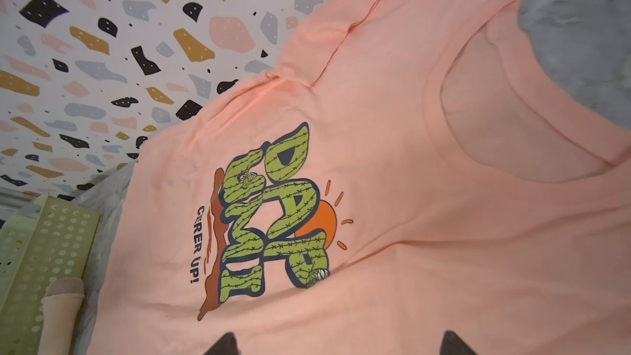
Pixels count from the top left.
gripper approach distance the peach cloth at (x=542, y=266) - 6.4 cm
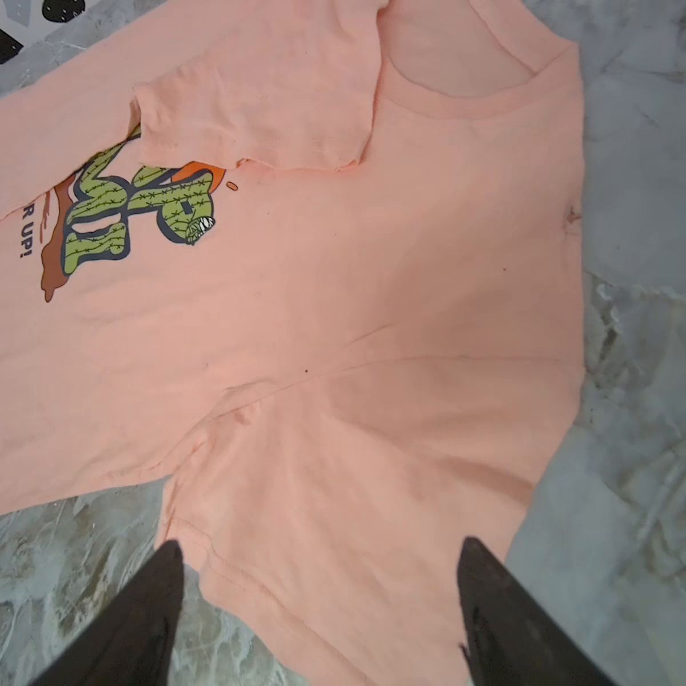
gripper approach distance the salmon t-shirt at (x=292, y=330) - 15.8 cm
